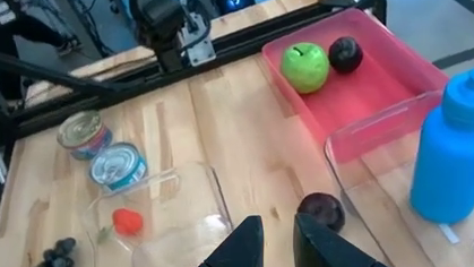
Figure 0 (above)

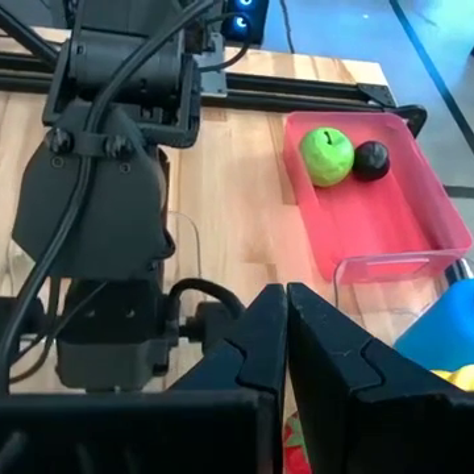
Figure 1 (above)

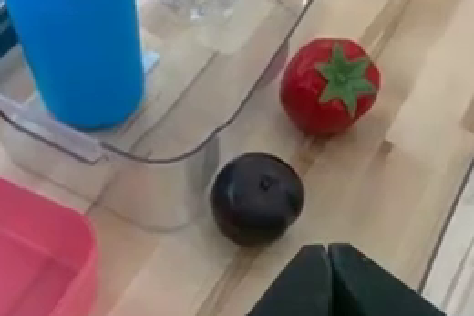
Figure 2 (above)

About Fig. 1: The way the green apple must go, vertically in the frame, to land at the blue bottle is down.
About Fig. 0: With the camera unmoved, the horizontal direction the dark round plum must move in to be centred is left.
